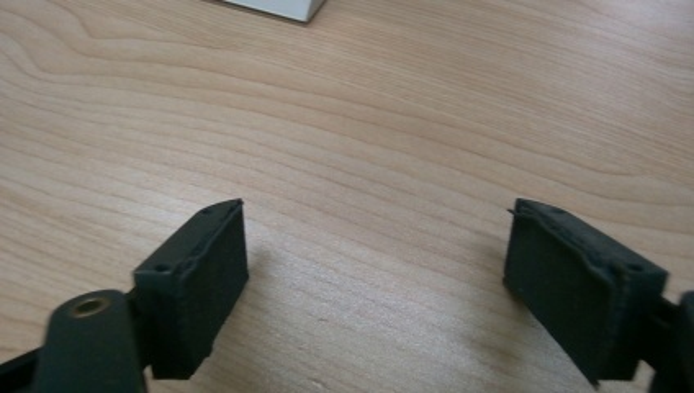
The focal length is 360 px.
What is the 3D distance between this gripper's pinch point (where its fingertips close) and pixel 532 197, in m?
0.05

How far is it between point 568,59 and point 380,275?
12.3 centimetres

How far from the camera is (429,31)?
0.512ft

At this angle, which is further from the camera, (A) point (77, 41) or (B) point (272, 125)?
(A) point (77, 41)

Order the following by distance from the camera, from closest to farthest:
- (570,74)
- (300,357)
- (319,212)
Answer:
(300,357) < (319,212) < (570,74)

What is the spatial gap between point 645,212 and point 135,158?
0.17 metres

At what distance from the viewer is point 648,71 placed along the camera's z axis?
0.14 m

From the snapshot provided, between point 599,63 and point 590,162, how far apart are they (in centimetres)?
5.3

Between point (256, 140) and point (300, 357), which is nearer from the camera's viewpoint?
point (300, 357)

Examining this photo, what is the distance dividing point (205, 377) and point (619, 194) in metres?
0.14

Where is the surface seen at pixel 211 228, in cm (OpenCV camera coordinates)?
(-2.8, 0.7, 7.3)

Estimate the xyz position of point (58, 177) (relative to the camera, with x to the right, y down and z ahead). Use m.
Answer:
(-0.099, -0.006, 0.122)

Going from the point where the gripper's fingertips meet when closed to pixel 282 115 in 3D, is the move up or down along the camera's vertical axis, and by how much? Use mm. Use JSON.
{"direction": "up", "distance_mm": 37}

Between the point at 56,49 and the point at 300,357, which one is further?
the point at 56,49

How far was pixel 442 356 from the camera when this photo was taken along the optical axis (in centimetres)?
9.5

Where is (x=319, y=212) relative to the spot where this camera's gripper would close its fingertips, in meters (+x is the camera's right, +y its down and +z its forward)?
(-0.017, -0.001, 0.003)

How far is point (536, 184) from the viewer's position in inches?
4.71

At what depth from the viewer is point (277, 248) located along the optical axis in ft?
0.36

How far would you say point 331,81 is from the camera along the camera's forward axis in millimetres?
142

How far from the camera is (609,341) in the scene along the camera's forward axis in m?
0.06

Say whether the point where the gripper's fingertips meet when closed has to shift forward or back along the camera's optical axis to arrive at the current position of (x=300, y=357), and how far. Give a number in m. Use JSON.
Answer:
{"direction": "back", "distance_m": 0.018}

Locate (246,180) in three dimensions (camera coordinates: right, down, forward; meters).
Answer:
(-0.034, -0.005, 0.121)

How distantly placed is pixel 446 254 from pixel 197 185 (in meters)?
0.08

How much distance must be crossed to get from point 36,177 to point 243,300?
3.44 inches

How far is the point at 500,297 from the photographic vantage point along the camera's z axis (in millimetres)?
102

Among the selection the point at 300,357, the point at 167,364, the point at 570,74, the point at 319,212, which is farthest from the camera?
the point at 570,74

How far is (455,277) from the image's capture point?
0.10m
